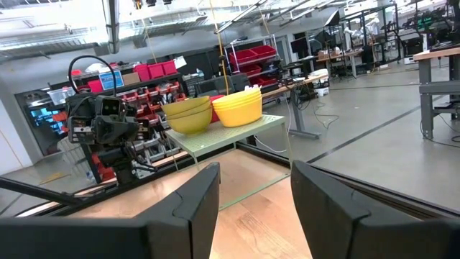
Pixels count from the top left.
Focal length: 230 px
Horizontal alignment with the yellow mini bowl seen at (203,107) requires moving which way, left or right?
left
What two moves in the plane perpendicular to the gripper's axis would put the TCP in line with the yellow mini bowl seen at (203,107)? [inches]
left by 2.9 inches / down by 3.2 inches
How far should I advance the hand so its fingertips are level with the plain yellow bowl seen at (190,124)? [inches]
15.8 inches
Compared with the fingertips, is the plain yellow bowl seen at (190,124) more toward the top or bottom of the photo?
top
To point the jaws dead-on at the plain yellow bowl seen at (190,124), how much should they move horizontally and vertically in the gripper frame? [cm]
left by 10.2 centimeters / down by 11.7 centimeters
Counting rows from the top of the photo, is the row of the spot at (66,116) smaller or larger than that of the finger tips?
smaller
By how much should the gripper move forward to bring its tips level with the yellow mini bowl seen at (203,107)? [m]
0.415 meters
